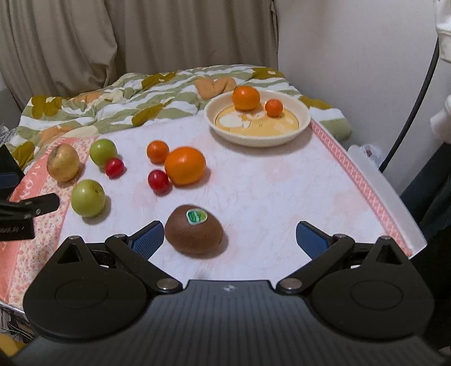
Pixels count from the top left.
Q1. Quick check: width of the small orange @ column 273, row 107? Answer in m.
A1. I'd say 0.037 meters.

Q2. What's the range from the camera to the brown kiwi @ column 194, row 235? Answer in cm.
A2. Roughly 20.2 centimeters from the viewpoint.

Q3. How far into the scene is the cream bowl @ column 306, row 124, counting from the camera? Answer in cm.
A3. The camera is 33.3 centimeters from the cream bowl @ column 306, row 124.

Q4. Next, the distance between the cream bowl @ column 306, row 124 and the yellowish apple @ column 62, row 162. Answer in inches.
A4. The distance is about 16.8 inches.

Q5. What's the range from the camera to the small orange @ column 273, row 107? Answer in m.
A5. 0.394 meters or so.

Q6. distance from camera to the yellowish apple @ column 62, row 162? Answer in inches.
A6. Estimated at 11.2 inches.

